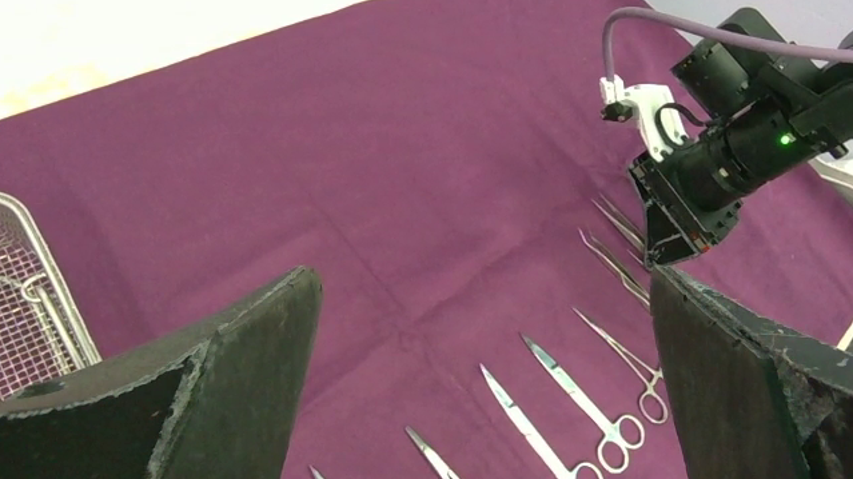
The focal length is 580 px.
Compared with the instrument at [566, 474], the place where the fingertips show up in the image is higher.
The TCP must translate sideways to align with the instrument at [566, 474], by 6.4 centimetres to the right.
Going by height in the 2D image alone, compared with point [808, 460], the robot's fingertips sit higher.
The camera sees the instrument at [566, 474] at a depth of 44.5 centimetres.
